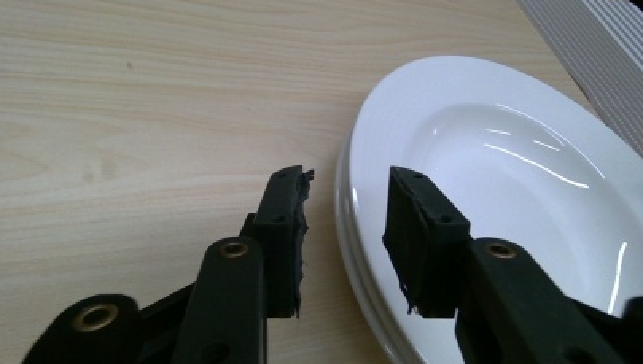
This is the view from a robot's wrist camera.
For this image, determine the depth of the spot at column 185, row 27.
about 8.8 in

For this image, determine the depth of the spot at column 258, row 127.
about 8.0 in

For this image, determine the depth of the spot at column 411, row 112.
about 7.4 in

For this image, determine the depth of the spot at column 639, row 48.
about 18.3 in

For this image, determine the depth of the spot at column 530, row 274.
about 2.5 in

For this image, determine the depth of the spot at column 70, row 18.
about 7.8 in

